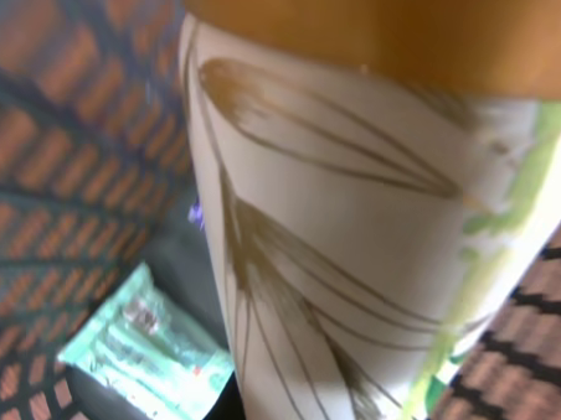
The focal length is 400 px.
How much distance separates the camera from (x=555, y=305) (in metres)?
0.223

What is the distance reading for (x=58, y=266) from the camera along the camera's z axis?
226mm

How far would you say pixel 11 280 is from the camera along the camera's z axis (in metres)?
0.197

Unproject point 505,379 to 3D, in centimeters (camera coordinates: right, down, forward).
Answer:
(12.9, 9.8, 22.2)

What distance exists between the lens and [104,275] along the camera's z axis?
0.933 feet

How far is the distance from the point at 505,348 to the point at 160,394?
23.5 centimetres

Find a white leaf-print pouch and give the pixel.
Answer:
[340,258]

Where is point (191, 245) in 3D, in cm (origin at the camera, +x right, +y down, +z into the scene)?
(-6.9, 2.8, 32.0)

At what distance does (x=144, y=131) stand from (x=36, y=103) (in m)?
0.070

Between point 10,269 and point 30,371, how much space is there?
112 mm

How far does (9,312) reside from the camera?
213 millimetres

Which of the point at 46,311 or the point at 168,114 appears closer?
the point at 168,114

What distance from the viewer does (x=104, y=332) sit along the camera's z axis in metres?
0.295

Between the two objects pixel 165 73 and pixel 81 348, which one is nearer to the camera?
pixel 165 73

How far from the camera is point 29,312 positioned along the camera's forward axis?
231mm

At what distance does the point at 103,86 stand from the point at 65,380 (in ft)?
0.764

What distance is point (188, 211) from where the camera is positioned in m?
0.319
